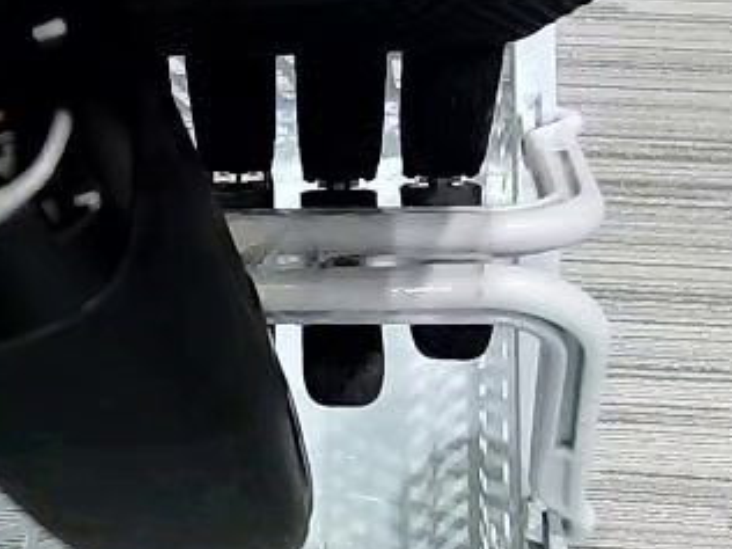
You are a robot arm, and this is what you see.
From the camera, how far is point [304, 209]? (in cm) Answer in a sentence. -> Measured from the camera, point [304, 209] is 10.3 centimetres away.
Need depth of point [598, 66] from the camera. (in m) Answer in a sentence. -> The distance from the camera to point [598, 66] is 0.885 metres.
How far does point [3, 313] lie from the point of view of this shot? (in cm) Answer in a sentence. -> The camera sees point [3, 313] at a depth of 5.2 centimetres.
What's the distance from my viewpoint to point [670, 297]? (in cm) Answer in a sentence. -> Measured from the camera, point [670, 297] is 73.6 centimetres away.
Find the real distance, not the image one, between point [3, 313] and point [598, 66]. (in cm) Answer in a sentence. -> The estimated distance from point [598, 66] to point [3, 313] is 92.3 centimetres.
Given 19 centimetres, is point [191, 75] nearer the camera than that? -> yep
